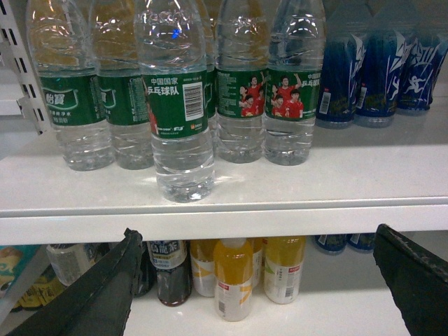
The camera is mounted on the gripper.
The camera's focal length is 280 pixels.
### Report x, y, z in cm for the green wrap label, relative to the camera, with axes x right, y down, z forward.
(6.8, -9.4, 31.0)

